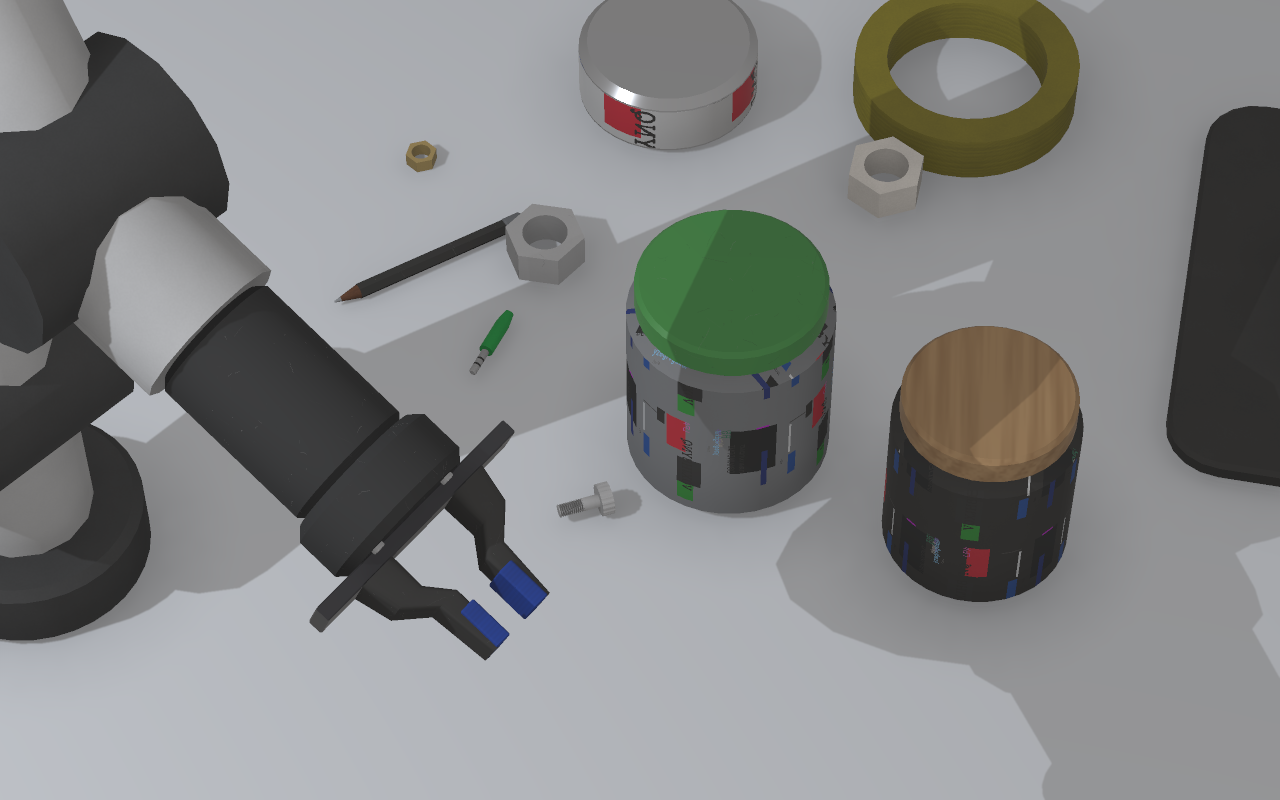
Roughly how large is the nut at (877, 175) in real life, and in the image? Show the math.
Physical span ≈ 3.3 cm
Edges: (849, 173), (920, 180)
Span in pixels = √((920 - 849)² + (180 - 173)²) = 71 px
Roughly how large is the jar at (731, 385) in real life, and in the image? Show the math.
Physical span ≈ 13.2 cm
Edges: (731, 210), (731, 513)
Span in pixels = 513 - 210 = 303 px
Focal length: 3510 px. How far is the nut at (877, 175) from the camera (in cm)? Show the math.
Depth = focal length · physical span / span in pixels = 3510 · 3.3 / 71 = 163.1 cm
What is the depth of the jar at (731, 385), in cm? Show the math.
Depth = focal length · physical span / span in pixels = 3510 · 13.2 / 303 = 152.9 cm
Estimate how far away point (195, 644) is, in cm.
148.7
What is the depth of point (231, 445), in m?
1.18
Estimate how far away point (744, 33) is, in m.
1.66
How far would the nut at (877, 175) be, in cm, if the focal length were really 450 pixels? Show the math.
Depth = focal length · physical span / span in pixels = 450 · 3.3 / 71 = 20.9 cm
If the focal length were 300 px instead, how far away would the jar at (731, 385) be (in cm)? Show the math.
Depth = focal length · physical span / span in pixels = 300 · 13.2 / 303 = 13.1 cm
